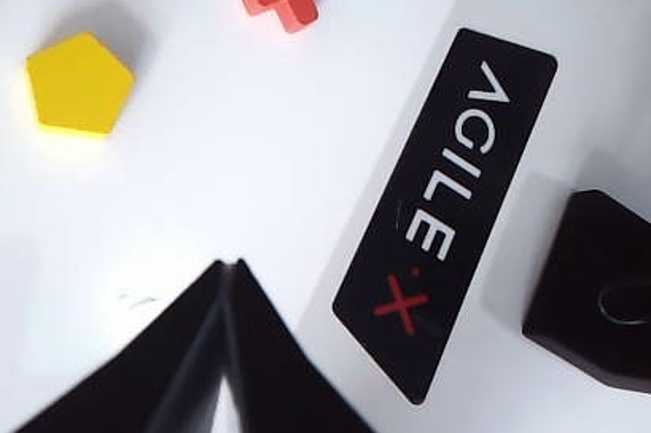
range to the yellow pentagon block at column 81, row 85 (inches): 10.3
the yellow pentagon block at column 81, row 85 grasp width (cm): 3.6
